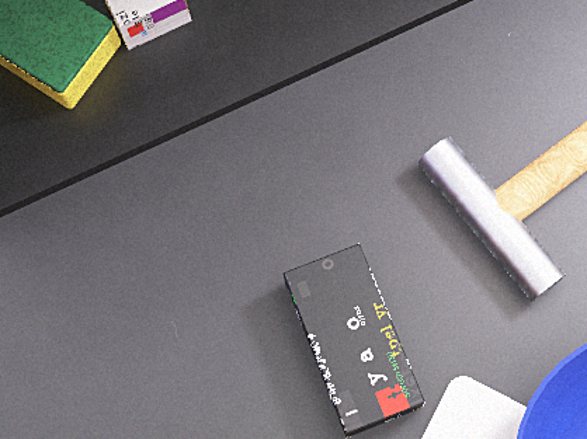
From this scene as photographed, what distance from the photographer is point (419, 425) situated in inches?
29.75

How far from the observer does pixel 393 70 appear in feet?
2.67

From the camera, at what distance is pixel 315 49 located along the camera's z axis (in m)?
0.80

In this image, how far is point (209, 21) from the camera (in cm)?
81.2

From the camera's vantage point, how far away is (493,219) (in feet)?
2.49

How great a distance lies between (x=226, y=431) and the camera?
75.9 cm

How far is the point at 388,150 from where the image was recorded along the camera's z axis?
799 millimetres

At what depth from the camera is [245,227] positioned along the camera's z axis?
0.79 metres

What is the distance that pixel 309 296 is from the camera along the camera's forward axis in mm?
747
